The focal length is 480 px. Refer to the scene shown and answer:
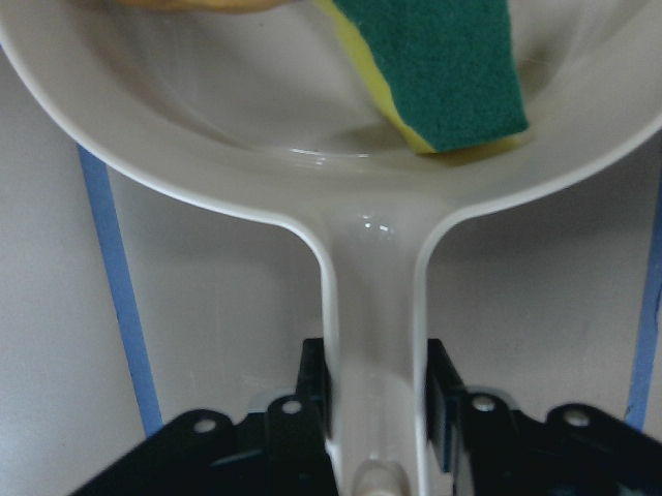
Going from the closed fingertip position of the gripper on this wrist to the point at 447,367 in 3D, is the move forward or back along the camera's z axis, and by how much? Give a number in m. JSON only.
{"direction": "back", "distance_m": 0.026}

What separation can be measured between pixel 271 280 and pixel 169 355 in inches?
2.42

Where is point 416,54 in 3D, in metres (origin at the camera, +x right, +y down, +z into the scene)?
(0.024, -0.061, 0.154)

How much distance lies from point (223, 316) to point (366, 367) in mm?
92

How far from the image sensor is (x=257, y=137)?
18.8cm

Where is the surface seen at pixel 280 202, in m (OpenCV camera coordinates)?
(-0.018, -0.014, 0.148)

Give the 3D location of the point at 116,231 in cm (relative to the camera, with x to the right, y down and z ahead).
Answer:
(-9.5, -0.6, 20.5)

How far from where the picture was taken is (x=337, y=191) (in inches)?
6.40

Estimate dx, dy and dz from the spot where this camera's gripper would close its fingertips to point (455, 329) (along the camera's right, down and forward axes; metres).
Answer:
(0.042, 0.000, 0.064)

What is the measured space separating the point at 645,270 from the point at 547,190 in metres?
0.119

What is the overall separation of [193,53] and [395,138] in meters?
0.082

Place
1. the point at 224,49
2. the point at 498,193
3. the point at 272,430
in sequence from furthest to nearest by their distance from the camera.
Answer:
the point at 224,49
the point at 498,193
the point at 272,430

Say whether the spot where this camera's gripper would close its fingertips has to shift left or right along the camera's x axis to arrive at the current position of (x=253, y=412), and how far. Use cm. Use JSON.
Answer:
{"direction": "left", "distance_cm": 3.1}

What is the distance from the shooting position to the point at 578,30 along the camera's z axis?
0.587 ft

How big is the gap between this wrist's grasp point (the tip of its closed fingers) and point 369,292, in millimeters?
26

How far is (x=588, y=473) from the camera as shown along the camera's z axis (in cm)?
9.8

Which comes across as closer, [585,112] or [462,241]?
[585,112]

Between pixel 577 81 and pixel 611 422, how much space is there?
12.6cm

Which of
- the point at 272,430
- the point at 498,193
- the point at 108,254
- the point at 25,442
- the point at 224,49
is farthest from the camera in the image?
the point at 25,442

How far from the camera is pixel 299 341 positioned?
0.223 metres

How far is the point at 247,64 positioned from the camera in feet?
0.593

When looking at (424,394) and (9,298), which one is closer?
(424,394)

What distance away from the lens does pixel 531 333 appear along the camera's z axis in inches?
8.85

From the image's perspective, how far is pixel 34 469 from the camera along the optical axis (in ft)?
0.791

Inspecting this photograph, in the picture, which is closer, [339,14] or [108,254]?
[339,14]

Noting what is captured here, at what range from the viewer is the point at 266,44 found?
17.9 cm

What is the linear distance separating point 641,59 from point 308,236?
119 millimetres
